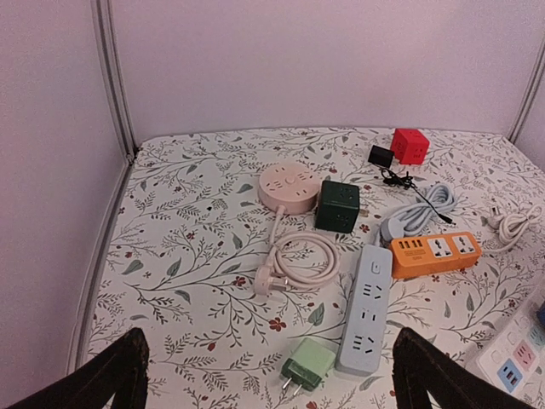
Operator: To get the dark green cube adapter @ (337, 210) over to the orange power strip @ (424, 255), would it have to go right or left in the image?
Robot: Right.
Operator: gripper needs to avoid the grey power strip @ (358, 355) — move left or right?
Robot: Left.
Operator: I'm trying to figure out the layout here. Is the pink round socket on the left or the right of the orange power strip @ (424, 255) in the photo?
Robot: Left.
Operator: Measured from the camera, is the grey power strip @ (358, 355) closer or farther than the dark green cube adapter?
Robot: Closer.
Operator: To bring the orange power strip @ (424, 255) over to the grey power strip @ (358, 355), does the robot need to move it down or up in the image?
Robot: Down.
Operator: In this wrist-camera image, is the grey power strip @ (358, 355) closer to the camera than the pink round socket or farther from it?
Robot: Closer.
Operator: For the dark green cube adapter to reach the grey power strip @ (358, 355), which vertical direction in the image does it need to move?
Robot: Down.
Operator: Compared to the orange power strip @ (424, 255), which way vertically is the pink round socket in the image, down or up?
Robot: Up.
